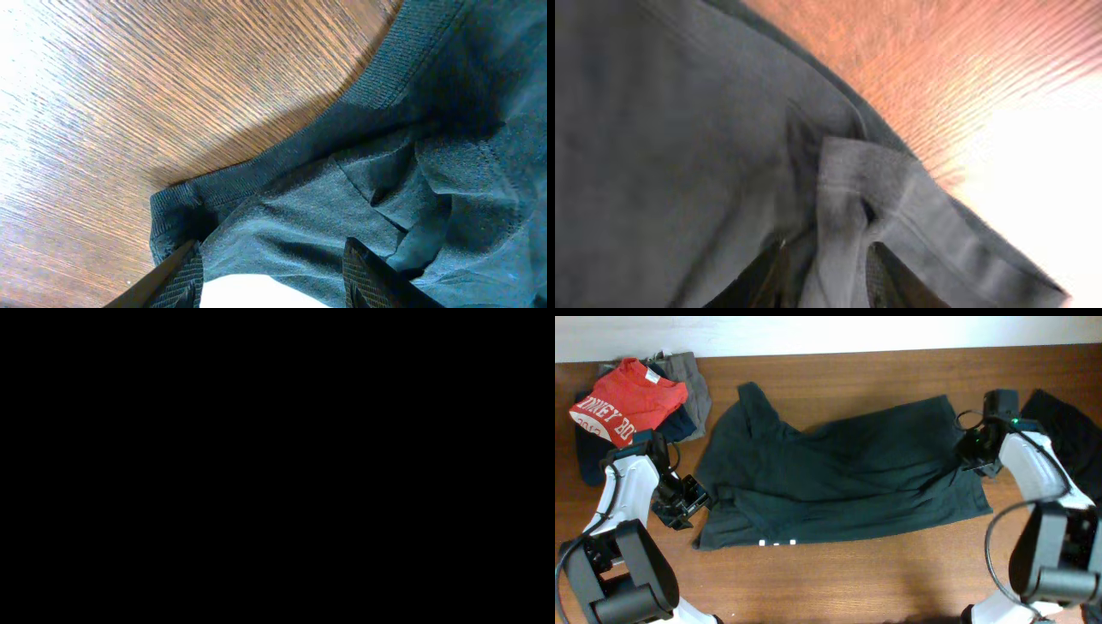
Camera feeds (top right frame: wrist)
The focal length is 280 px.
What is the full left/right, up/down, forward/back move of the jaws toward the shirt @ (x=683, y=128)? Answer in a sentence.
The fingertips will meet the shirt @ (x=683, y=128) after a gripper-frame move of 89 mm to the left, 14 mm up and 90 mm forward.
